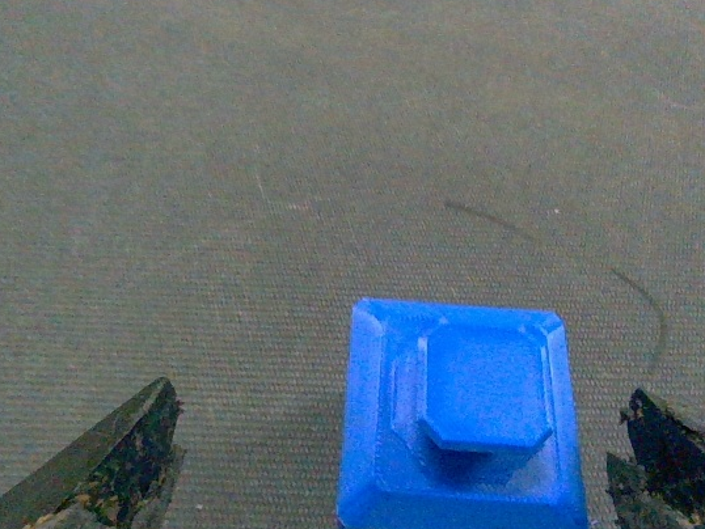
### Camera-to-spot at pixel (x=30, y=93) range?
9.8 inches

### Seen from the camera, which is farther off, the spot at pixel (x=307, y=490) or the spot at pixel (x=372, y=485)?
The spot at pixel (x=307, y=490)

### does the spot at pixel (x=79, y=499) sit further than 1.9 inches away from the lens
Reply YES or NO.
YES

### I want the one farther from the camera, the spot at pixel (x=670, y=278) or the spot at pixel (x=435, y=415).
The spot at pixel (x=670, y=278)

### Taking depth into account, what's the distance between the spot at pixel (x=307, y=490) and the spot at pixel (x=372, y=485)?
3.0 inches

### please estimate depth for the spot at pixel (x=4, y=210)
8.3 inches

